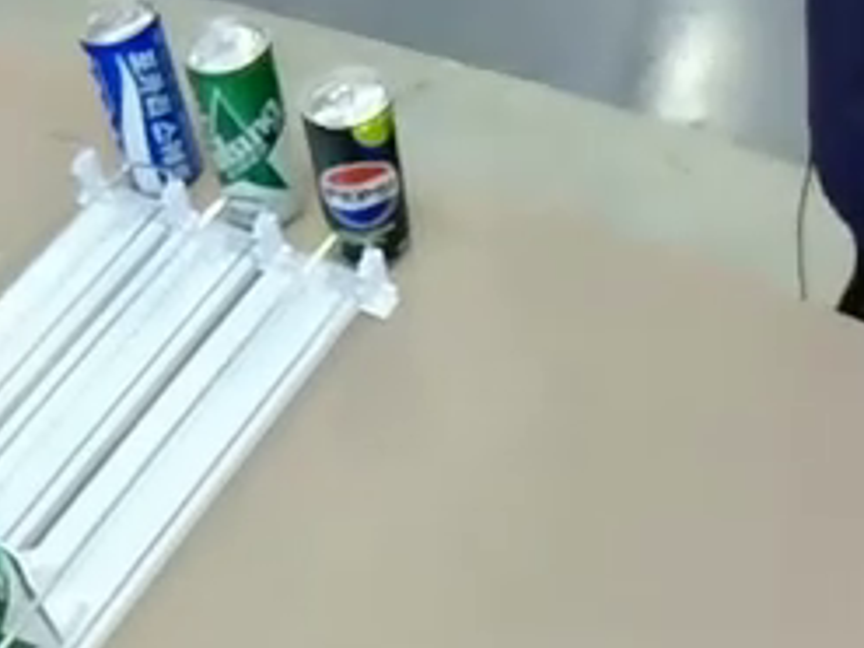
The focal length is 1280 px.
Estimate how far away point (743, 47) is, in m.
2.16
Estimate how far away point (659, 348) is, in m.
0.69
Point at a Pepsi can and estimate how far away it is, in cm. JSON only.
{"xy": [351, 106], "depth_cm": 68.4}
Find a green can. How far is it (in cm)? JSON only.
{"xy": [229, 71], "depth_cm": 69.8}
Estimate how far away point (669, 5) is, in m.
2.26
